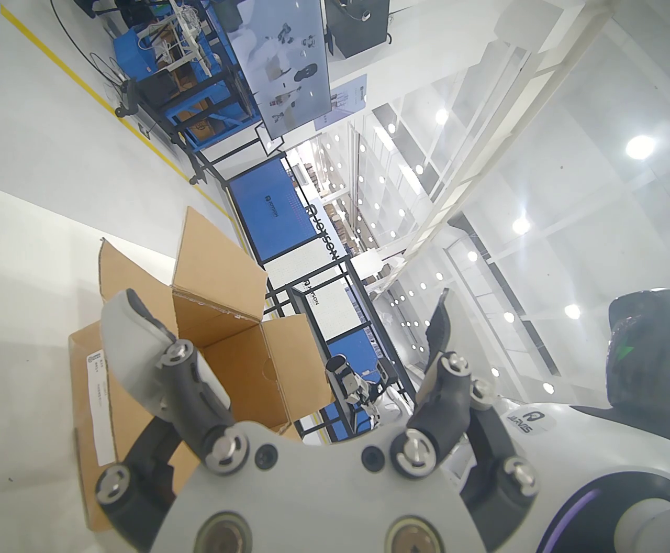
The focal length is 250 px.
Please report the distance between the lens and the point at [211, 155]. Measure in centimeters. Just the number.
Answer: 324.1
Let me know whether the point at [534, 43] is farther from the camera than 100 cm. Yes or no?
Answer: Yes
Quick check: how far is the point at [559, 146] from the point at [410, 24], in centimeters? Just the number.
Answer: 291.3
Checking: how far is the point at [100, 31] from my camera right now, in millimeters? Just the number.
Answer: 1984
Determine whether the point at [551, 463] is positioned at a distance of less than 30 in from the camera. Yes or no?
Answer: Yes
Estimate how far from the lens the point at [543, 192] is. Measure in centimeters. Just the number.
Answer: 395.7
